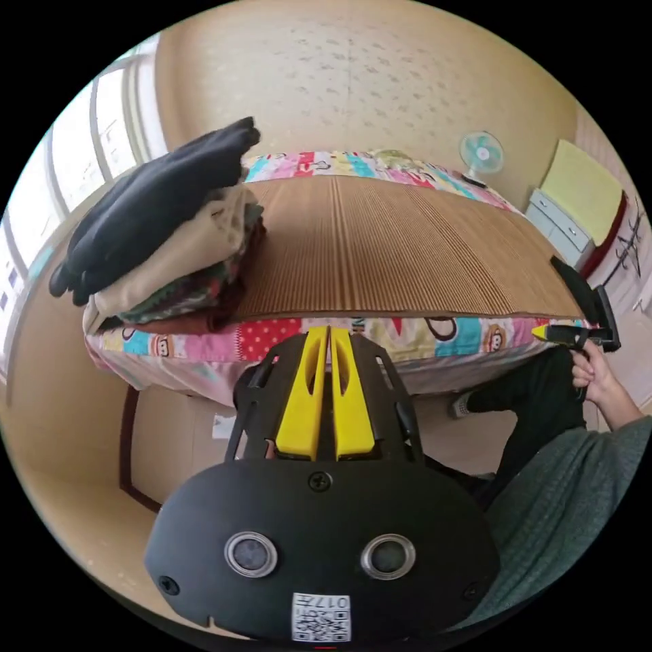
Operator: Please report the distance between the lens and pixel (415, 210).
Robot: Roughly 604 millimetres
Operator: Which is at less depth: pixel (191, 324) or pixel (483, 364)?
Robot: Pixel (191, 324)
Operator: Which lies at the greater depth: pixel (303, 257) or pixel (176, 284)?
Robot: Pixel (303, 257)
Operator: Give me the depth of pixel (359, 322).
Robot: Roughly 358 millimetres
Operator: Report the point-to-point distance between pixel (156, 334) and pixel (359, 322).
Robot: Roughly 489 millimetres
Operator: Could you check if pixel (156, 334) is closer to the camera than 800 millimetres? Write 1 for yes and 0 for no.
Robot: 1
